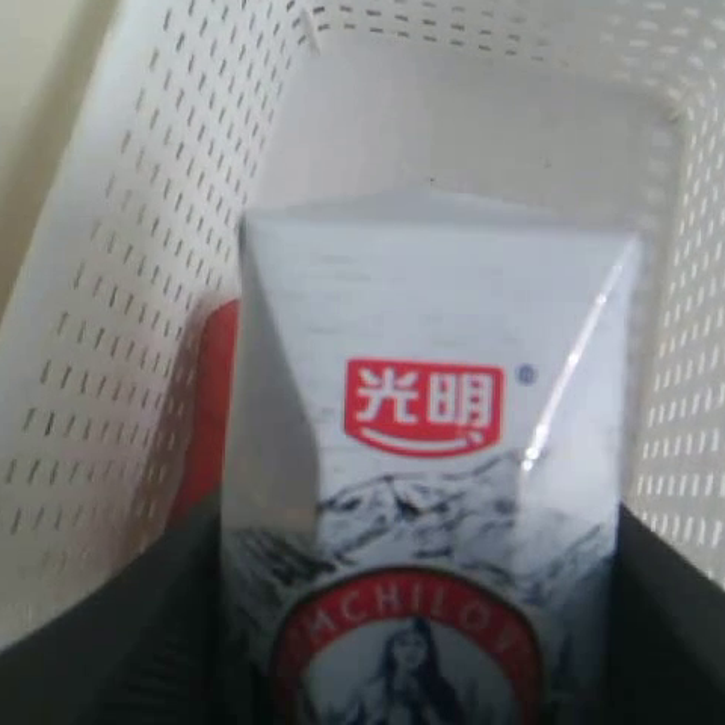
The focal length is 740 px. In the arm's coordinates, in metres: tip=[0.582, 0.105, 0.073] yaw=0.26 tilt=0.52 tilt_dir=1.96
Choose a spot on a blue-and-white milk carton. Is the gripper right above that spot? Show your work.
Blue-and-white milk carton: pixel (437, 453)
Going straight down, the gripper lands at: (413, 543)
Offset right in the picture ≈ 0.005 m
Offset up in the picture ≈ 0.013 m
Picture right, in the arm's axes = (cos(yaw), sin(yaw)) = (cos(0.26), sin(0.26)) = (0.966, 0.257)
Picture up, in the arm's axes = (-sin(yaw), cos(yaw)) = (-0.257, 0.966)
Move = offset right × picture right + offset up × picture up = 0.005 × (0.966, 0.257) + 0.013 × (-0.257, 0.966) = (0.001, 0.014) m
New position = tip + move = (0.582, 0.105) + (0.001, 0.014) = (0.583, 0.119) m
Length of the move = √(0.001² + 0.014²) = 0.014 m
Lined up (within 0.02 m)? 0.014 < 0.02, so yes
